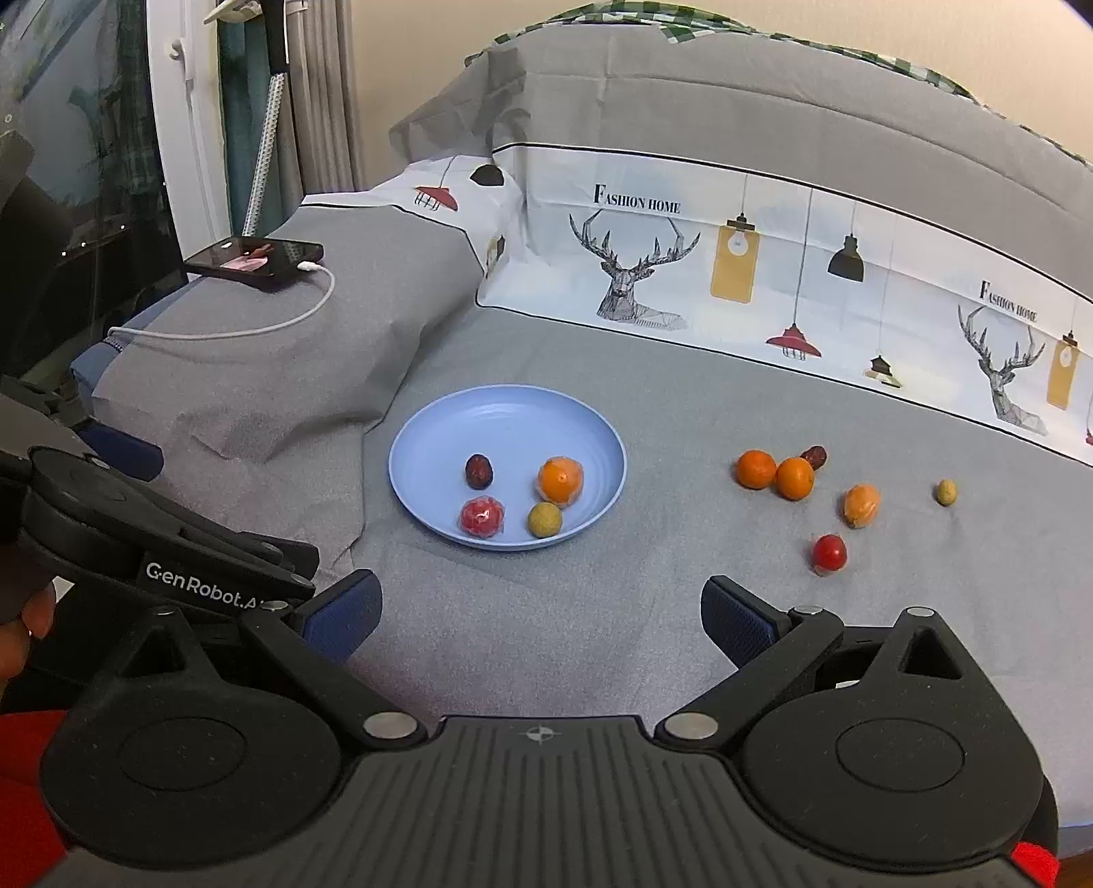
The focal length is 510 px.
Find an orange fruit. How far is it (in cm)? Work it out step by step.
Pixel: (559, 482)
Edge pixels: (551, 501), (570, 458)
Span in pixels = √((570 - 551)² + (501 - 458)²) = 47 px
True span ≈ 3.6 cm
Distance = focal length × true span / span in pixels = 510 × 3.6 / 47 = 39.1 cm
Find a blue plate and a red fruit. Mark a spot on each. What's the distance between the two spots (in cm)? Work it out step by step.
Blue plate: pixel (521, 427), depth ≈ 47.3 cm
Red fruit: pixel (479, 516), depth ≈ 36.3 cm
Offset across the image ≈ 7.5 cm
Depth offset = 47.3 - 36.3 = 11.0 cm
Straight-line distance = √(offset across the image² + depth offset²) = √(7.5² + 11.0²) = 13.3 cm
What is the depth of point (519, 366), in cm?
56.6
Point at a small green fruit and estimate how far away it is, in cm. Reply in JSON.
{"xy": [544, 519], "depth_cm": 37.3}
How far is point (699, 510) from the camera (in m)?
0.410
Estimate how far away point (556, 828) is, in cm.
4.1
